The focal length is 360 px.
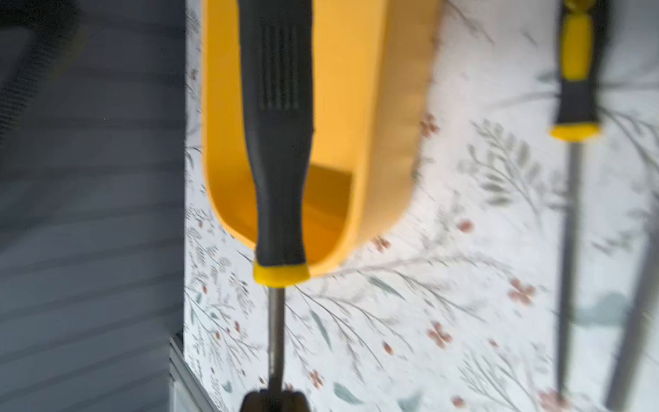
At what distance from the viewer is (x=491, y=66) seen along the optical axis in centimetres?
19.3

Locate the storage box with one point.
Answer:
(404, 56)

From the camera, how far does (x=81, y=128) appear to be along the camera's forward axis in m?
0.394

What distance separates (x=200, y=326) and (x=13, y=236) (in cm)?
24.7

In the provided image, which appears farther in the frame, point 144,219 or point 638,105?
point 144,219

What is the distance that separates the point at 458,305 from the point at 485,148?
8.2 centimetres

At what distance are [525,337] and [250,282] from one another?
0.254 meters

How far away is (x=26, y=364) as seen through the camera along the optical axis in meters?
0.424

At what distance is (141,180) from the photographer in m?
0.465

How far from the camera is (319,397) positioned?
0.311m

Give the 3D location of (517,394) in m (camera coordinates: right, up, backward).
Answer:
(0.093, -0.089, -0.200)

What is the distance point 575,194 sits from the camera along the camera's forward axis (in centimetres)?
17.4

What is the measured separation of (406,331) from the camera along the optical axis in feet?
0.797

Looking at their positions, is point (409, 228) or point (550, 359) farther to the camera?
point (409, 228)

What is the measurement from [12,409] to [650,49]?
2.229 feet

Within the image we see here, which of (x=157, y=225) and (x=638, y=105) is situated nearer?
(x=638, y=105)

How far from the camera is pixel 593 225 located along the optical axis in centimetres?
17.1

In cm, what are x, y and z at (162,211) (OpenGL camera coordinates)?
(-24.7, -0.7, -50.0)
